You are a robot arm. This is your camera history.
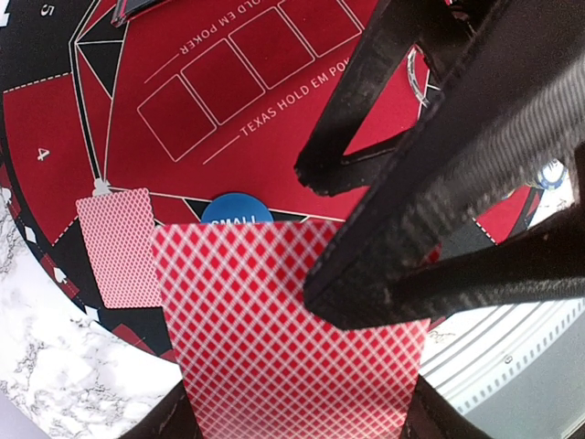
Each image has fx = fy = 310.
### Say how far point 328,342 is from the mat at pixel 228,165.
approx 146 millimeters

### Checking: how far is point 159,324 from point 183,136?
They're about 142 millimeters apart.

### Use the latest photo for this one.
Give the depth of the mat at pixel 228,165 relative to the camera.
About 187 millimeters from the camera.

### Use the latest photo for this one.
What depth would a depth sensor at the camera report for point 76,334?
Around 217 millimeters.

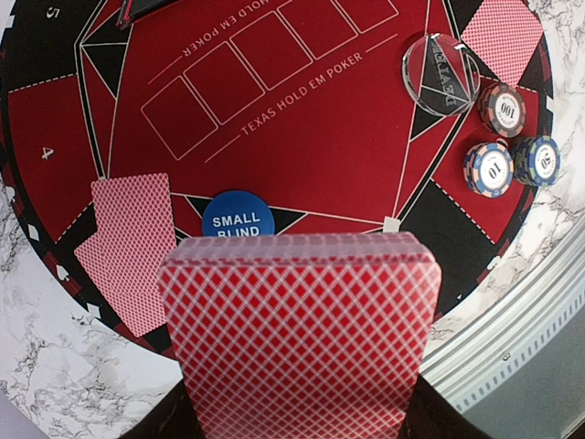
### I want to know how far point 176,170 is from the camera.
Close to 192 millimeters.

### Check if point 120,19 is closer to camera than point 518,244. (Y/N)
Y.

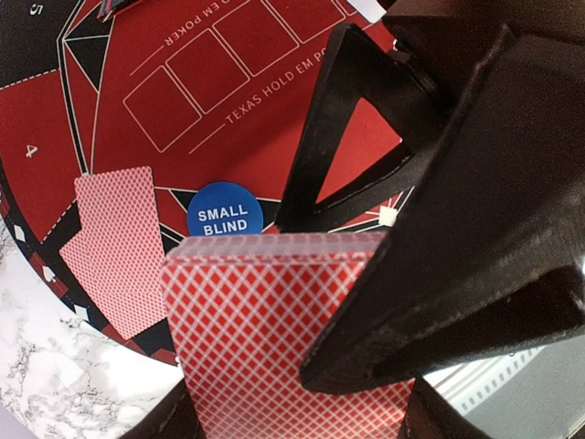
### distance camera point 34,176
It's about 171 millimeters away.

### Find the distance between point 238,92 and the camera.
I'd say 173 millimeters.

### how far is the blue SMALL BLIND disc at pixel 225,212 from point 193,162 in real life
My estimate is 38 millimeters.

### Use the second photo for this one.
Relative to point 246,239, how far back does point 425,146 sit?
Estimated 125 millimeters.

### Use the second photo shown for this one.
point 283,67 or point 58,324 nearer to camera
Should be point 283,67.

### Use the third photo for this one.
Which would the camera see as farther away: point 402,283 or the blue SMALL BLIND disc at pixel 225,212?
The blue SMALL BLIND disc at pixel 225,212 sits farther back.

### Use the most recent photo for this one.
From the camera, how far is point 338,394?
Roughly 69 millimeters from the viewpoint.

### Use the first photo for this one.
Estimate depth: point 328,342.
Around 67 millimeters.

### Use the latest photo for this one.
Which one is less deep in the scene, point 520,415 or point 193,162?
point 193,162

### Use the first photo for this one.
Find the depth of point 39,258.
Around 194 millimeters.

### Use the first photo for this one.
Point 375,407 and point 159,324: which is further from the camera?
The farther one is point 159,324.

